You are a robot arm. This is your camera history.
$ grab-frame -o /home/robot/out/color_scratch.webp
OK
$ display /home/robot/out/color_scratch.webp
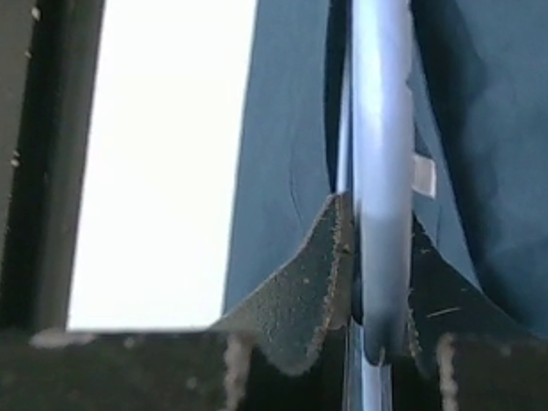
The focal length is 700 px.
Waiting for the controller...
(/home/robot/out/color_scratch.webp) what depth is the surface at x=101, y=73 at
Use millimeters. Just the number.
359
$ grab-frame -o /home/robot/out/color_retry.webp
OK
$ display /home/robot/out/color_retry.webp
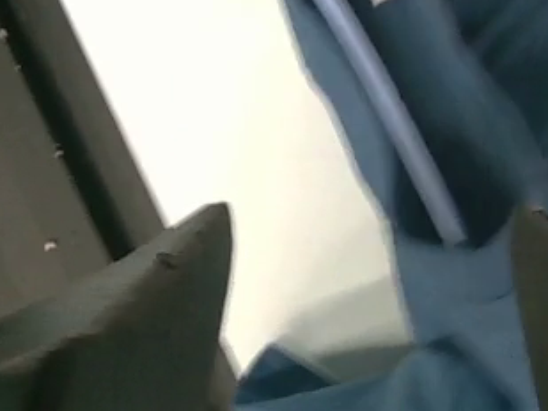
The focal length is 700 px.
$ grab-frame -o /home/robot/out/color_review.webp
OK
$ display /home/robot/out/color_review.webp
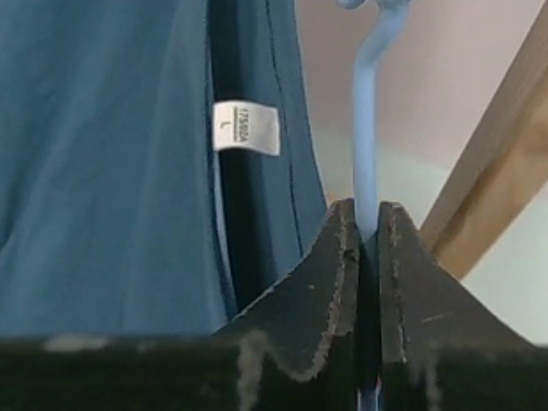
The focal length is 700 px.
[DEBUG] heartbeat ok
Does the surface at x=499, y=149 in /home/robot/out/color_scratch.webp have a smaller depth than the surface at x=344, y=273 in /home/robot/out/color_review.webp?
Nope.
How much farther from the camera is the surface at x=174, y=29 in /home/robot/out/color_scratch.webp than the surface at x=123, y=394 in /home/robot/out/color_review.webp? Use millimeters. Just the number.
307
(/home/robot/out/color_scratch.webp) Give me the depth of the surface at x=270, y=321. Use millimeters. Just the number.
87
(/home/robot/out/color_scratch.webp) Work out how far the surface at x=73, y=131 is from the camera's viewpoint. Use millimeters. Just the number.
370
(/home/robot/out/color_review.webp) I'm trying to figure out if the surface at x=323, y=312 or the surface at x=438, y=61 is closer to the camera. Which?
surface at x=323, y=312
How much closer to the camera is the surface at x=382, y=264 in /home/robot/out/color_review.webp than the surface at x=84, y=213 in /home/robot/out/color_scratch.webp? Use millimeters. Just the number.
255
